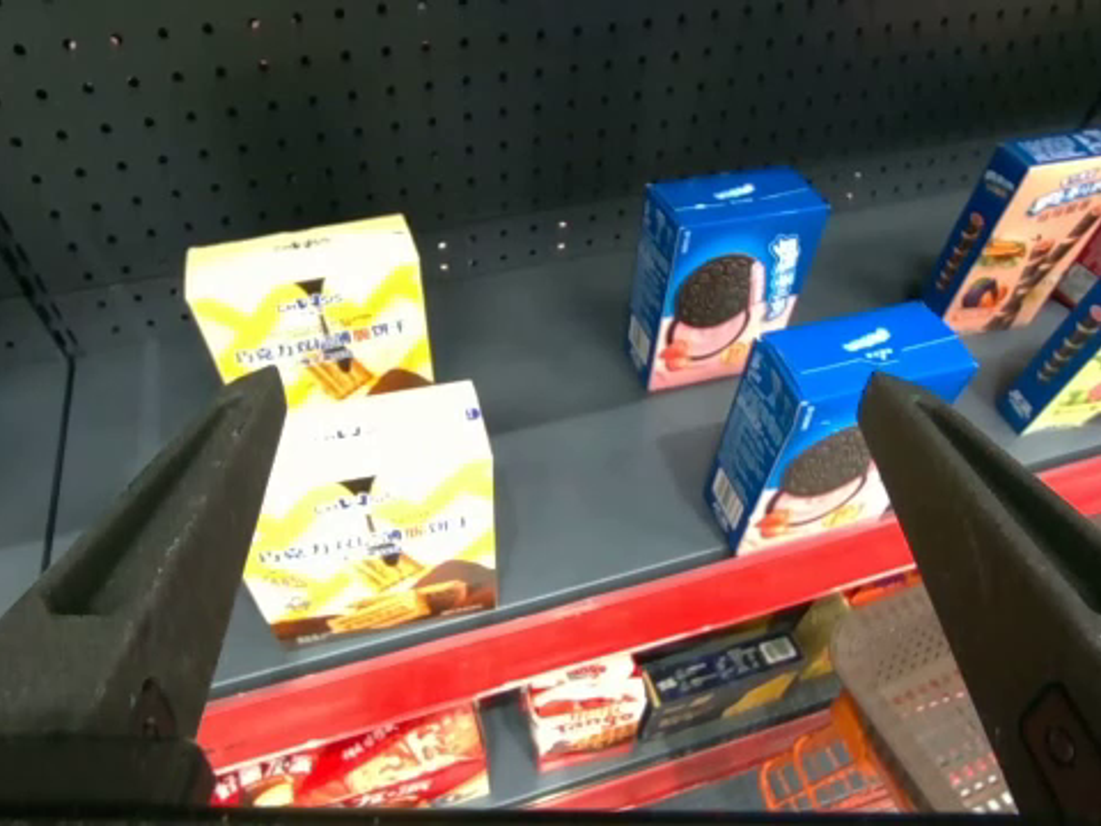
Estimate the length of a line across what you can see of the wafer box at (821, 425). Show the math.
True size ~ 16.8 cm
Opposite edges: (738, 553), (900, 305)
Size in pixels = sqrt((900 - 738)**2 + (553 - 305)**2) = 296 px
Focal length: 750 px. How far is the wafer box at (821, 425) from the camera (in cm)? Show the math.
Depth = focal length * true size / size in pixels = 750 * 16.8 / 296 = 42.6 cm
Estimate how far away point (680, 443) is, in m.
0.525
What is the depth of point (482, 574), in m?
0.394
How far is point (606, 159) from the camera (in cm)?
61.9
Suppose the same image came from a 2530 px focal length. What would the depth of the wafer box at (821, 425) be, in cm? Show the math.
Depth = focal length * true size / size in pixels = 2530 * 16.8 / 296 = 143.6 cm
